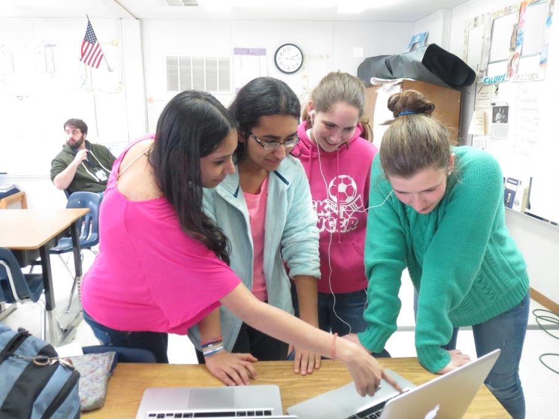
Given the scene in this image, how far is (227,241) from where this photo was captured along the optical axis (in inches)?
39.4

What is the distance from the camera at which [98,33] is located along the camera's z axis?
4.80 m

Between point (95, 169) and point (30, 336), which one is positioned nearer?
point (30, 336)

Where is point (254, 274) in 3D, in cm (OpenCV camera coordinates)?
(-7, 18, 118)

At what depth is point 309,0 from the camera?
4059 millimetres

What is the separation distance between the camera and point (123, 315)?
1.01 m

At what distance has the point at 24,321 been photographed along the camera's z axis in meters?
2.75

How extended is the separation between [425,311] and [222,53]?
449 cm

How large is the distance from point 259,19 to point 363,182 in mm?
4017

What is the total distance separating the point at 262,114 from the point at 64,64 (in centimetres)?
469

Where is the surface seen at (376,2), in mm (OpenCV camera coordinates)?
(943, -2028, 4117)

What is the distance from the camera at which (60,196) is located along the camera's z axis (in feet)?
16.6

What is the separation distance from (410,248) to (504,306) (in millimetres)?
312

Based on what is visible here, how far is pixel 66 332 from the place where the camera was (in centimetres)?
257

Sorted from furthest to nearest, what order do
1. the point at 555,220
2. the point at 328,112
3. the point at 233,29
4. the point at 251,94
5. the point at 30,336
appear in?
the point at 233,29
the point at 555,220
the point at 328,112
the point at 251,94
the point at 30,336

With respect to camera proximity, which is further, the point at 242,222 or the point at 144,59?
the point at 144,59

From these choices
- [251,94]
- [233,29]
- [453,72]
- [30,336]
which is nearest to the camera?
[30,336]

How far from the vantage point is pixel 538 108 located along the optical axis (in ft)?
9.47

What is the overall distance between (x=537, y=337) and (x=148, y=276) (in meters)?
2.56

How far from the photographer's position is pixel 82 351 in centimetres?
109

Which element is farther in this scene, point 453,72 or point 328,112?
point 453,72

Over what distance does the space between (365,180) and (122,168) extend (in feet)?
2.57

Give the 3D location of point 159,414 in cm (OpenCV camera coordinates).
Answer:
(-24, 41, 83)
